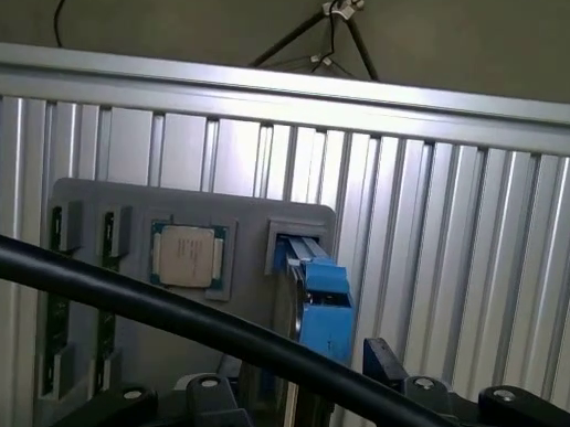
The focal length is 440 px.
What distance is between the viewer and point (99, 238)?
0.294 meters

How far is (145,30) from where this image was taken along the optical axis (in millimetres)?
1140

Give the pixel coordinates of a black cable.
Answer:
(143, 303)

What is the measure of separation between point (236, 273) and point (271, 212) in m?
0.050

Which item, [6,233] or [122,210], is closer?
[122,210]

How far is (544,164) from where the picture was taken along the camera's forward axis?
32.8 centimetres

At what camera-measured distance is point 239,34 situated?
114.8cm

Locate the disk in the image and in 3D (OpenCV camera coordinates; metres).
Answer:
[324,299], at (0.015, 0.033, 0.166)

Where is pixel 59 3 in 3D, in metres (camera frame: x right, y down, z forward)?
(-0.587, -0.545, 1.132)

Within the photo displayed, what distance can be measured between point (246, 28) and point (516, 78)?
28.80 inches

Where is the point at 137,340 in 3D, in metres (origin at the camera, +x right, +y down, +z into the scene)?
(-0.110, 0.094, 0.315)

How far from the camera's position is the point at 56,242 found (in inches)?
11.35

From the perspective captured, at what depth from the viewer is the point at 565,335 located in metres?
0.334

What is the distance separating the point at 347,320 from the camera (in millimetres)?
163

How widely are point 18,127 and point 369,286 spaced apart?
284mm

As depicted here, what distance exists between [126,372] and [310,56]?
89.7cm

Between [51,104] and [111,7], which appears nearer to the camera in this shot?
[51,104]

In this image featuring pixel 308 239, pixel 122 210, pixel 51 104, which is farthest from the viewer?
pixel 51 104

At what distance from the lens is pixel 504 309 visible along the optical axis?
0.332 m
